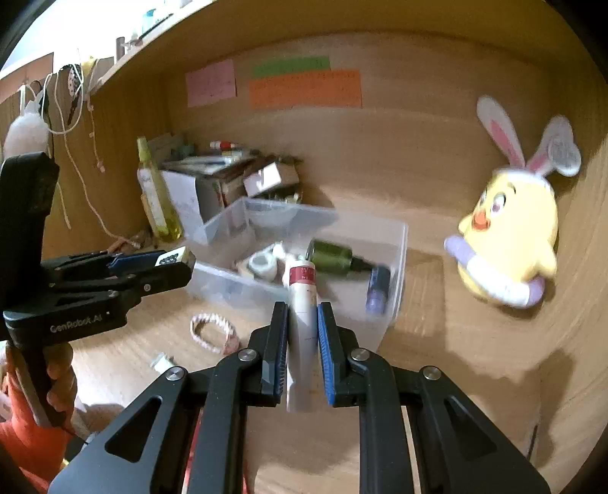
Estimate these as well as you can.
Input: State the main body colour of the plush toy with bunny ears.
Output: The plush toy's body is yellow.
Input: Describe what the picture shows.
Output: A gripper holds a white tube with a red band over a wooden desk, with a clear plastic bin of small items, a yellow plush toy with bunny ears and another hand-held gripper around it.
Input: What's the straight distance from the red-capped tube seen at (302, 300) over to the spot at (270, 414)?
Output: Approximately 13.9 centimeters.
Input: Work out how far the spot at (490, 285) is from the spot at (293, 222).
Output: Somewhere around 28.0 centimeters.
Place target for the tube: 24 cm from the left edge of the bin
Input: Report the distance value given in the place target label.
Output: The place target label gives 24 cm.
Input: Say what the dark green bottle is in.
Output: The dark green bottle is in the clear plastic bin.
